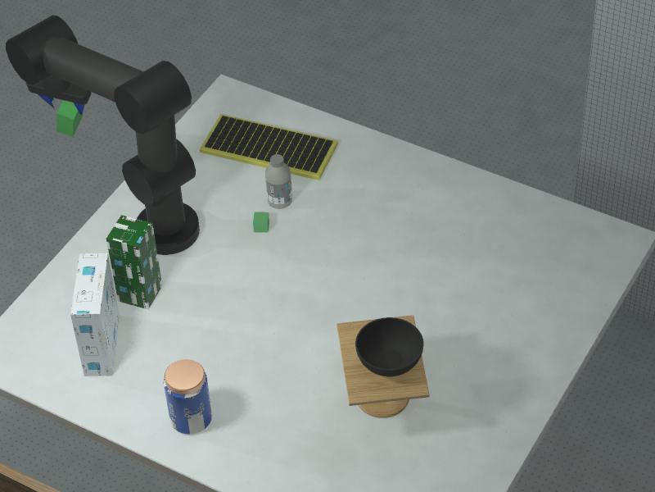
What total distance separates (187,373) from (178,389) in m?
0.04

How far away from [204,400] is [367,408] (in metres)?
0.34

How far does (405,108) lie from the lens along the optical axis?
5.14 m

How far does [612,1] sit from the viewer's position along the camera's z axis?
3.85 metres

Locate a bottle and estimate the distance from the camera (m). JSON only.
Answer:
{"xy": [278, 183], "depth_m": 3.687}

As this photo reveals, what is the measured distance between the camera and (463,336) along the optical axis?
11.396 feet

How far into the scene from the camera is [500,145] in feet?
16.46

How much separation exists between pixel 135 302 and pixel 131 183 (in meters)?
0.26

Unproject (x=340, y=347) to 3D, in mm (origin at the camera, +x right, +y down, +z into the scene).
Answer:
(26, 204, 3310)

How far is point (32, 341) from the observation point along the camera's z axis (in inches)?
137.83

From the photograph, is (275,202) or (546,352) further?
(275,202)

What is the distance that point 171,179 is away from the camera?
3525 mm

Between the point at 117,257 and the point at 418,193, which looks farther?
the point at 418,193

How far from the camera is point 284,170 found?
3.68 meters

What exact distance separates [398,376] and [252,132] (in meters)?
0.90

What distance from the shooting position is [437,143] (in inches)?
198.03

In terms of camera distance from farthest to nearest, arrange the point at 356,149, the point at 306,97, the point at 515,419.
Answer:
the point at 306,97, the point at 356,149, the point at 515,419

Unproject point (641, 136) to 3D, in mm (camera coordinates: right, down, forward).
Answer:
(781, -272, 4087)
